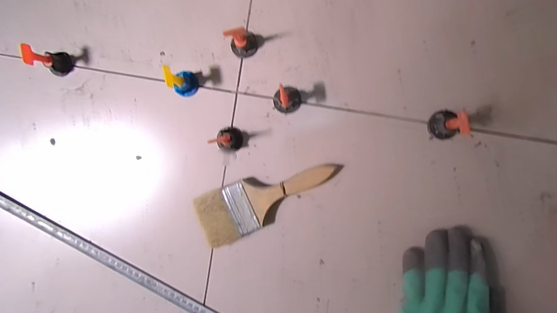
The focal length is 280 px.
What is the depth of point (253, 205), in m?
0.338
